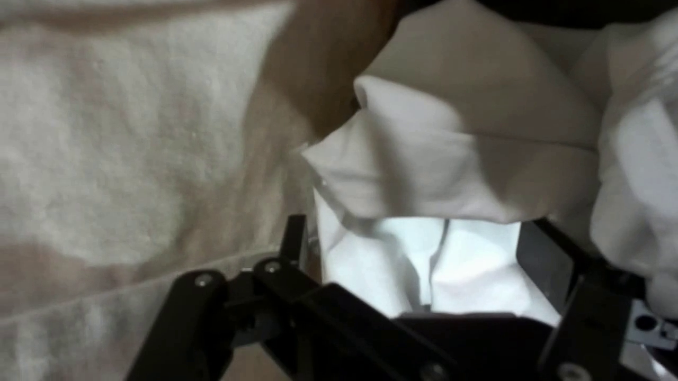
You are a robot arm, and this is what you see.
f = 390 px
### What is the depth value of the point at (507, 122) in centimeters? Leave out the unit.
11.6

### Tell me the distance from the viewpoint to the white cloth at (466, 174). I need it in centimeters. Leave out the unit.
11.9

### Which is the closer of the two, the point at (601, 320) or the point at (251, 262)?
point at (601, 320)

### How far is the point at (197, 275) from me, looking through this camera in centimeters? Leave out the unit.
10.8

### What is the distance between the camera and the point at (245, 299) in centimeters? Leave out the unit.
11.1

